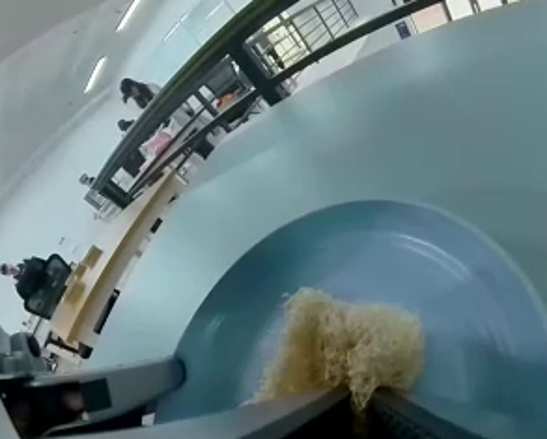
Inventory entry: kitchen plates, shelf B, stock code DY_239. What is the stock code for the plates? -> The stock code for the plates is DY_239.
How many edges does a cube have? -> Twelve edges
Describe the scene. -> A gripper reaches over a round blue-grey plate holding a tan, fibrous clump on a pale table. Behind it is a bright room with a wooden table, dark metal railings or frames, and people in the distance. The view is tilted.
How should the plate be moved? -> Keep it level and lift it gently so that what's on it doesn't slide off.
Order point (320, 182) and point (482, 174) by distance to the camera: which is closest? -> Point (482, 174)
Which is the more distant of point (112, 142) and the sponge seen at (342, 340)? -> Point (112, 142)
